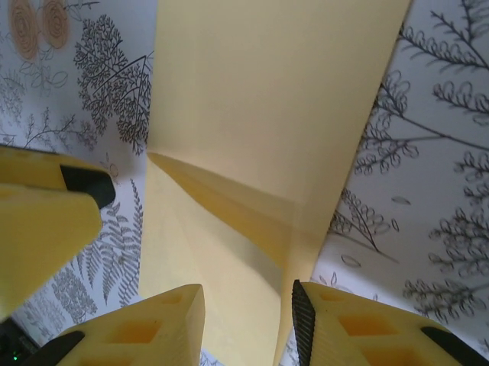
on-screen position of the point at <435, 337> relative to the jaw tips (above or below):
Below
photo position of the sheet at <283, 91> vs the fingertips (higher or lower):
Higher
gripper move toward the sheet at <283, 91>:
Right: 1.1 centimeters, up: 5.7 centimeters, forward: 3.5 centimeters
